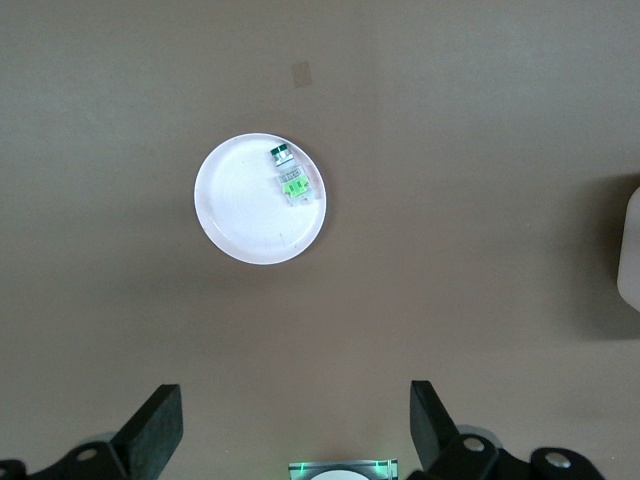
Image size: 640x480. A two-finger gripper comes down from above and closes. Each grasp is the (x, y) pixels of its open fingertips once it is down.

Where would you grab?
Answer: [[294, 234], [310, 251]]

